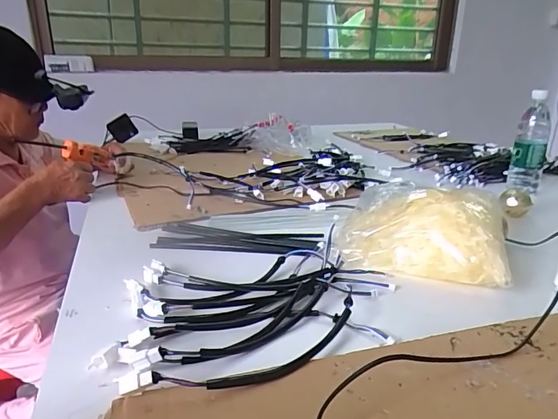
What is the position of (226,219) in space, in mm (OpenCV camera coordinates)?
(-96, 17, 786)

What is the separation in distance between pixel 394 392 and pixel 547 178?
100.9 centimetres

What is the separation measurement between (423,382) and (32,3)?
6.381 ft

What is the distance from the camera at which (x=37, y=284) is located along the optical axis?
3.087 ft

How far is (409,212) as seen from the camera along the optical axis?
2.132 feet

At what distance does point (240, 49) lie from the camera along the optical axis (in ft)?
7.517

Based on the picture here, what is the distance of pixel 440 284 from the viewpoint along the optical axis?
58.4cm

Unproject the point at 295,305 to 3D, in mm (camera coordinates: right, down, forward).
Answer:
(20, 117, 526)

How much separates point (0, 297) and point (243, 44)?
177.8 cm

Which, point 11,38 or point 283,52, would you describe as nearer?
point 11,38

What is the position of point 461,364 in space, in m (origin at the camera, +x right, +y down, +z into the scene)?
(0.180, 0.153, 0.423)

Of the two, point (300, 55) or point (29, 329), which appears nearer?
point (29, 329)

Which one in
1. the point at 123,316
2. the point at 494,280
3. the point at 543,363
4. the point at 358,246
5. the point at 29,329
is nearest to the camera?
the point at 543,363

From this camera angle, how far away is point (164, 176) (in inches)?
42.05

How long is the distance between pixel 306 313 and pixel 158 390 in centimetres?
19.2

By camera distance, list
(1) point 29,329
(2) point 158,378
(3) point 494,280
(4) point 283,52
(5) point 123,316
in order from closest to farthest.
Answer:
(2) point 158,378 → (5) point 123,316 → (3) point 494,280 → (1) point 29,329 → (4) point 283,52

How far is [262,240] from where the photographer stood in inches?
27.22

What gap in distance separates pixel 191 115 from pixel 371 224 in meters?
1.792

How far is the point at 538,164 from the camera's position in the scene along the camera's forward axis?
0.973 m

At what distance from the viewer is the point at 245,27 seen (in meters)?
2.270

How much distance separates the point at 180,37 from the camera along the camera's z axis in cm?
236.0

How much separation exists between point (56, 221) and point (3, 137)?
219 mm

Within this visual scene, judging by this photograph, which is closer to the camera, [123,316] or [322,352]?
[322,352]
